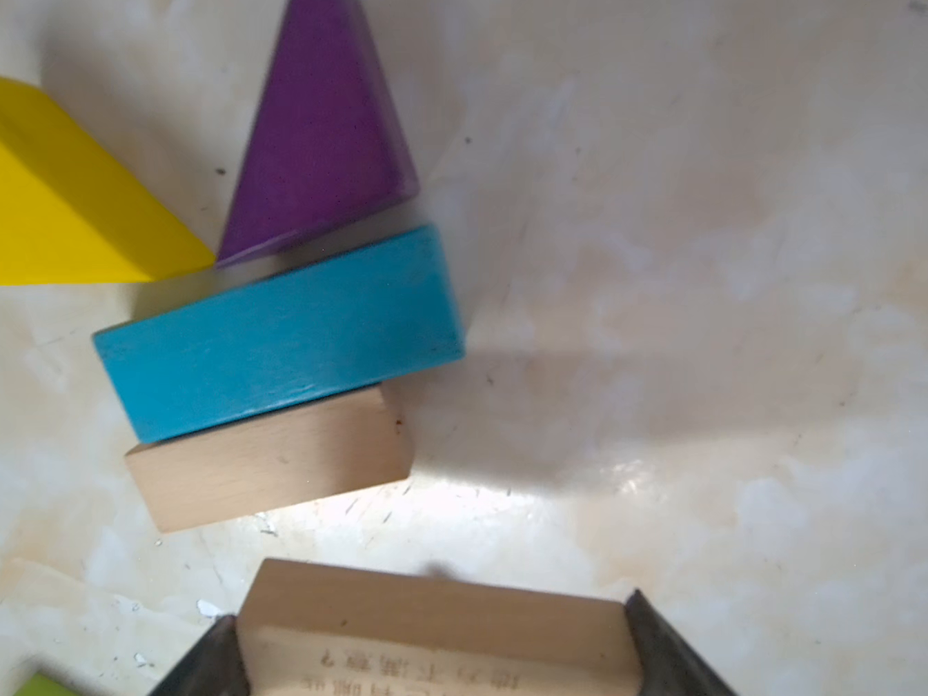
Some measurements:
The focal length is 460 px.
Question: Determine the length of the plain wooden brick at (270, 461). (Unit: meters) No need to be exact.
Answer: ~0.08 meters

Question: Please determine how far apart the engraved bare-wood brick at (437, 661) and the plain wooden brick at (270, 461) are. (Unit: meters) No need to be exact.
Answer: ~0.06 meters

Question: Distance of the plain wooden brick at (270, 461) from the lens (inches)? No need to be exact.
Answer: ~5 inches

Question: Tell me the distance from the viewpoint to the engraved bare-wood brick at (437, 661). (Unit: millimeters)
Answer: ~85 millimeters

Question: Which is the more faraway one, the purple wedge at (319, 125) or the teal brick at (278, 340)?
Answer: the teal brick

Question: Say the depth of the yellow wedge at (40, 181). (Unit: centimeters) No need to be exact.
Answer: ~9 centimeters

